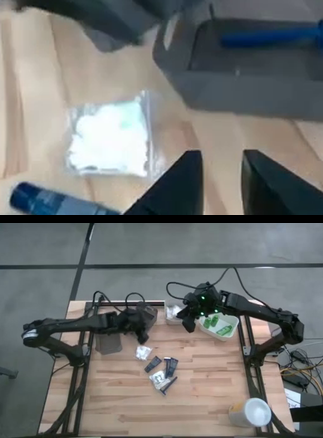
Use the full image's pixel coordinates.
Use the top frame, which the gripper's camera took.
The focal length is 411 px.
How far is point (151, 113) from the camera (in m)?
0.440
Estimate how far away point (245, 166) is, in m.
0.099
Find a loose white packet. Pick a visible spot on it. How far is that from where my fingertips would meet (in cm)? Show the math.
Where the fingertips would meet: pixel (229, 173), depth: about 10.9 cm
Loose white packet: pixel (108, 135), depth: about 40.8 cm
Forward = object depth - fingertip depth = 40.8 - 10.9 = 29.9 cm
Right of the fingertips: about -9.1 cm
Down from the fingertips: about 1.3 cm
Distance = sqrt(forward^2 + right^2 + down^2) = sqrt(29.9^2 + (-9.1)^2 + 1.3^2) = 31.3 cm
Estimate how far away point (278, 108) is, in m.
0.388
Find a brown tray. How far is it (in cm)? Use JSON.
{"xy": [274, 95], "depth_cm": 36.3}
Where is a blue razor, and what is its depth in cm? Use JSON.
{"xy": [274, 38], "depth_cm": 44.1}
